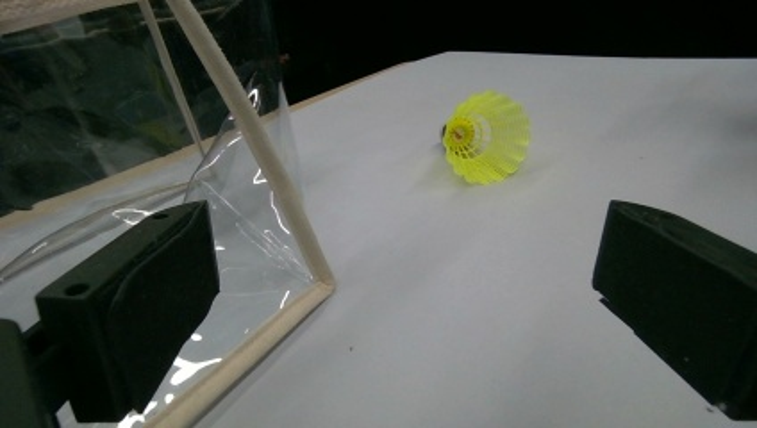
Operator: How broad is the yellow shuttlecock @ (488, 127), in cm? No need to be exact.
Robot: ~6 cm
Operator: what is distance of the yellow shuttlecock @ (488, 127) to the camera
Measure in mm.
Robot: ~285 mm
